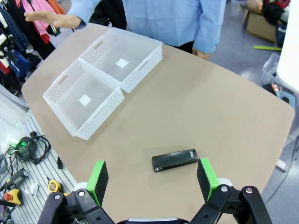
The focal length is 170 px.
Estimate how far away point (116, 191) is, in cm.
43.8
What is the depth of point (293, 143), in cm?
109.9
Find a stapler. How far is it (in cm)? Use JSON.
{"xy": [175, 160], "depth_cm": 40.2}
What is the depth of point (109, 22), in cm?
227.5
